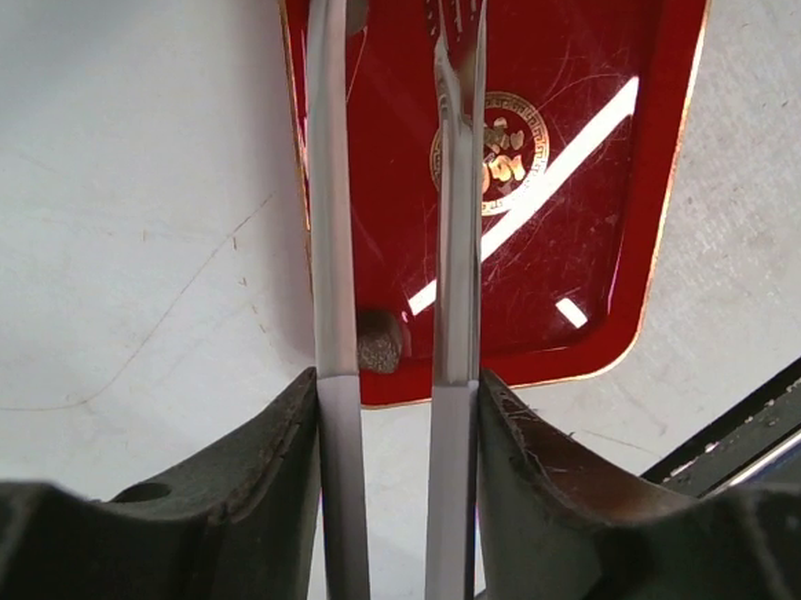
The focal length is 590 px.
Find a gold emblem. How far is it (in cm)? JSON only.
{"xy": [515, 154], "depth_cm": 26.8}
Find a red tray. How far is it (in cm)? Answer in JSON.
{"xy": [592, 46], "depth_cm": 25.1}
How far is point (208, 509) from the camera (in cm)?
6.1
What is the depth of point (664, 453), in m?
0.40
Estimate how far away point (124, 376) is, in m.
0.28
